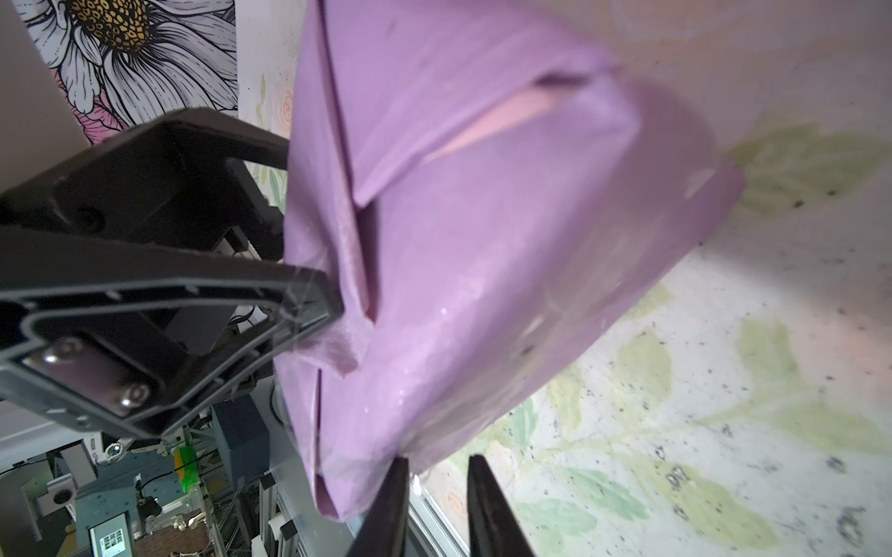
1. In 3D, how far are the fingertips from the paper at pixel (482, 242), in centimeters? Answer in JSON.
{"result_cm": 7.6}
